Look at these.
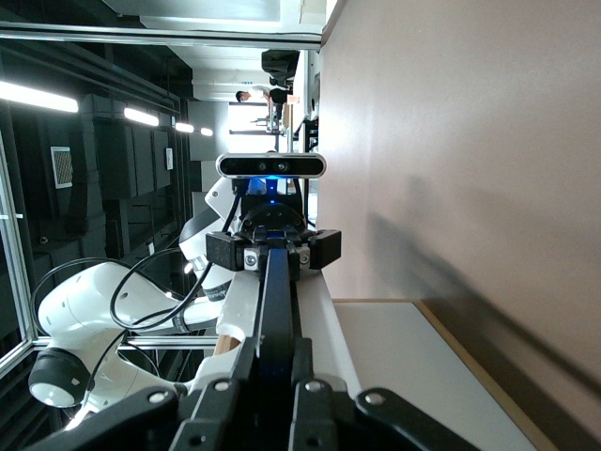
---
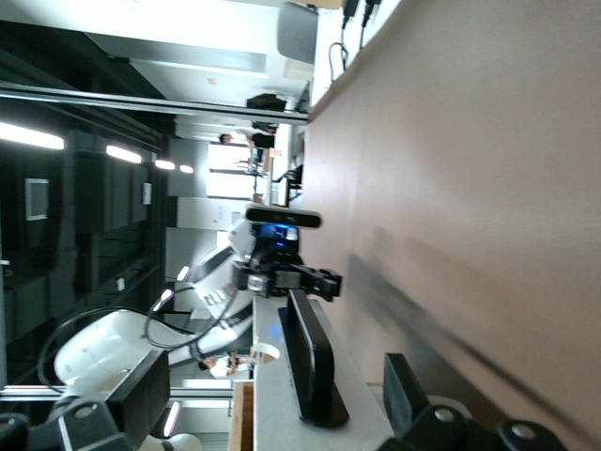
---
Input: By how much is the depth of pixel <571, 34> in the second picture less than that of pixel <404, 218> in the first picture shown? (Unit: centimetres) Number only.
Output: 24.8
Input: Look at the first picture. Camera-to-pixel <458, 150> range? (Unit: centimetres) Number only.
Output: 32.5
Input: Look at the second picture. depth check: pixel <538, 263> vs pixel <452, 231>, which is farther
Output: pixel <452, 231>
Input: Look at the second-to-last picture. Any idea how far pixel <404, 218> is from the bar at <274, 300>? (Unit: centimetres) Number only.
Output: 32.4
